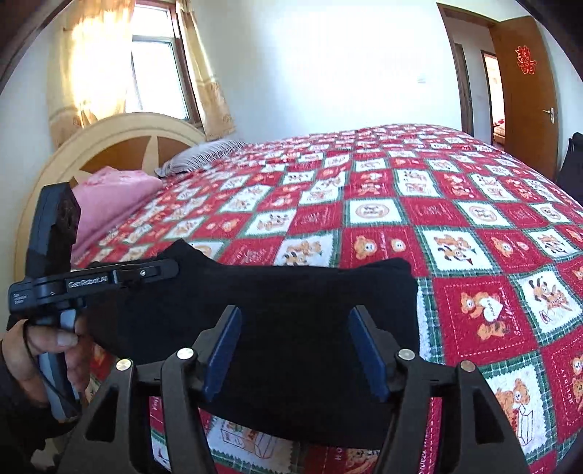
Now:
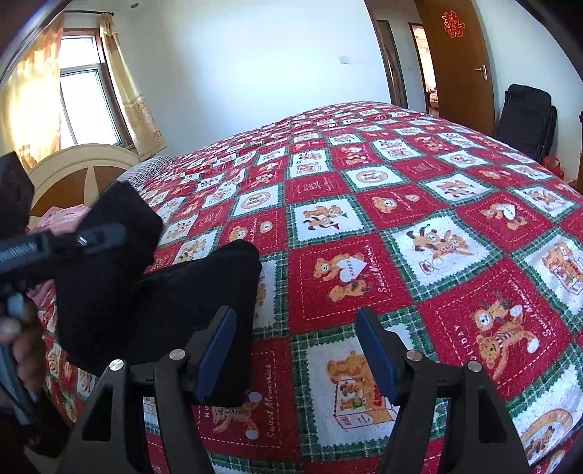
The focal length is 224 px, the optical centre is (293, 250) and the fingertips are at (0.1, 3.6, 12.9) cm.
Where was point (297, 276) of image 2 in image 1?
[446, 308]
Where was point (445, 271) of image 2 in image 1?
[556, 322]
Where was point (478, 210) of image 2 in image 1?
[571, 269]
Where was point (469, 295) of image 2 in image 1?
[570, 345]
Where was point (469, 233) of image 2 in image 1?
[568, 290]
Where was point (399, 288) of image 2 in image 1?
[529, 333]
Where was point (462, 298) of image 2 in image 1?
[566, 347]
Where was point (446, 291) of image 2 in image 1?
[558, 340]
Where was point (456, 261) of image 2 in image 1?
[562, 315]
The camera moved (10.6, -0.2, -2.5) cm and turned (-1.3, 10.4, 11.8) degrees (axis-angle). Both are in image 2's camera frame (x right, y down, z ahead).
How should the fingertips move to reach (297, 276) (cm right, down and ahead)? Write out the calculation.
Match in image 1: (446, 308)
Lens distortion: too large to triangulate
Estimated depth ≈ 20.4 cm
Right of the camera = (x - centre x) × depth / focal length = (297 - 293) × 20.4 / 224 = 0.4 cm
Down from the camera = (y - centre y) × depth / focal length = (276 - 250) × 20.4 / 224 = 2.4 cm
From the fingertips = (right, down, depth) - fingertips = (0.4, 2.4, 20.4) - (0.1, 3.6, 12.9) = (0.3, -1.2, 7.5) cm
Between the fingers? no
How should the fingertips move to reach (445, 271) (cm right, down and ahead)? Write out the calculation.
Match in image 1: (556, 322)
Lens distortion: too large to triangulate
Estimated depth ≈ 14.8 cm
Right of the camera ≈ 12.0 cm
Down from the camera ≈ 1.6 cm
From the fingertips = (right, down, depth) - fingertips = (12.0, 1.6, 14.8) - (0.1, 3.6, 12.9) = (11.9, -2.0, 1.9) cm
Between the fingers? no
